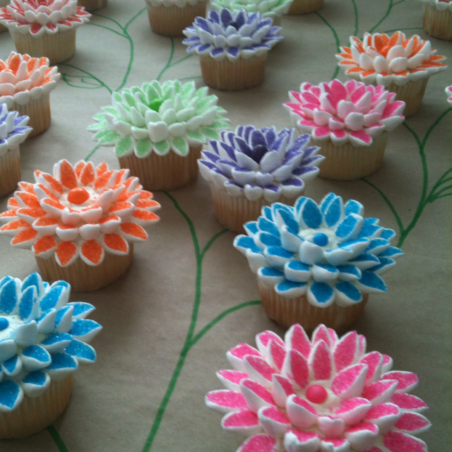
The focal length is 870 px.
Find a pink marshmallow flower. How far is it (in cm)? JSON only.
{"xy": [345, 111], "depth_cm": 58.8}
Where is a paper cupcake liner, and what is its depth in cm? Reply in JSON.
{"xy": [308, 312], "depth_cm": 48.3}
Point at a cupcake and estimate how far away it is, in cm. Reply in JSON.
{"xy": [317, 260], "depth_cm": 46.6}
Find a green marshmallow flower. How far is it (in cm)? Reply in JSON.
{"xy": [159, 119], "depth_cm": 57.9}
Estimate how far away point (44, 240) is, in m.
0.503
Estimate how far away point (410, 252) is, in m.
0.552
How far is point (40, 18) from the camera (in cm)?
73.9
